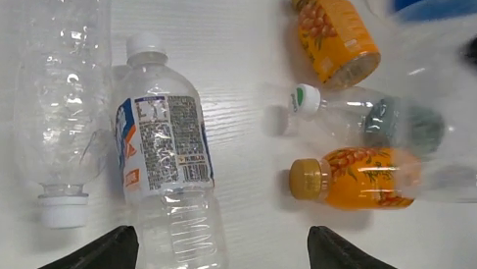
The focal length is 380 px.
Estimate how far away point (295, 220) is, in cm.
38.3
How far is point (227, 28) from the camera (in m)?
0.380
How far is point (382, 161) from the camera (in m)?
0.360
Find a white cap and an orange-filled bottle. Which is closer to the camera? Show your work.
White cap: pixel (62, 212), depth ≈ 24.9 cm
Orange-filled bottle: pixel (343, 52), depth ≈ 36.0 cm
Comparison: 24.9 < 36.0
Answer: white cap
